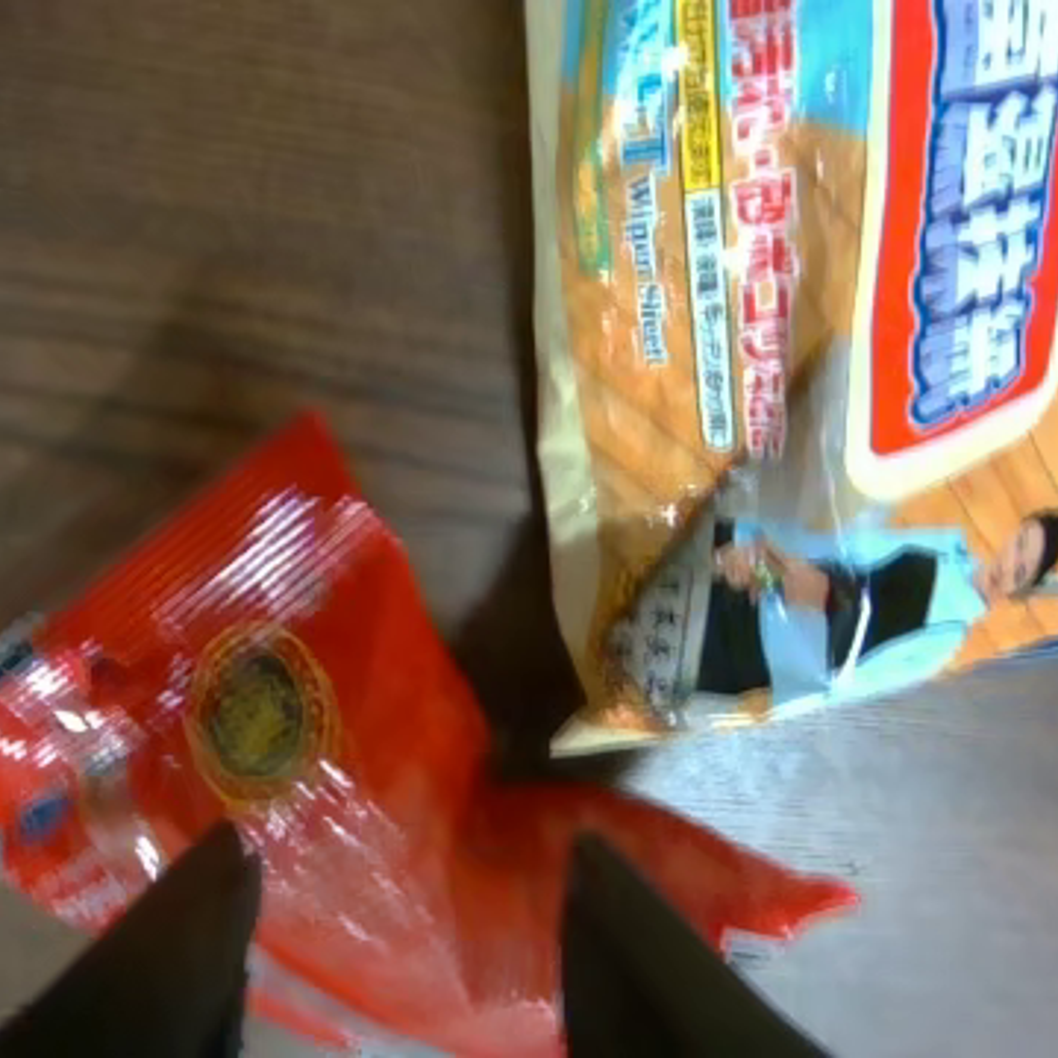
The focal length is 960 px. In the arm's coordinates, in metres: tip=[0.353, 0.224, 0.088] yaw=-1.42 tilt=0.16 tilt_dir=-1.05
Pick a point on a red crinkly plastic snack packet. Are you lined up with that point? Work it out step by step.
Red crinkly plastic snack packet: at (236, 689)
Going straight down, the gripper lands at: (347, 620)
Gap right in the image ≈ -0.017 m
Gap up in the image ≈ -0.012 m
Image right, in the arm's axes = (cos(yaw), sin(yaw)) = (cos(-1.42), sin(-1.42)) = (0.150, -0.989)
Image up, in the arm's axes = (-sin(yaw), cos(yaw)) = (0.989, 0.150)
Move = gap right * image right + gap up * image up = -0.017 * (0.150, -0.989) + (-0.012) * (0.989, 0.150) = (-0.014, 0.015) m
New position = tip + move = (0.353, 0.224) + (-0.014, 0.015) = (0.339, 0.239) m
Distance to move = sqrt((-0.014)^2 + 0.015^2) = 0.021 m
Lined up (within 0.02 m)? 0.021 >= 0.02, so no
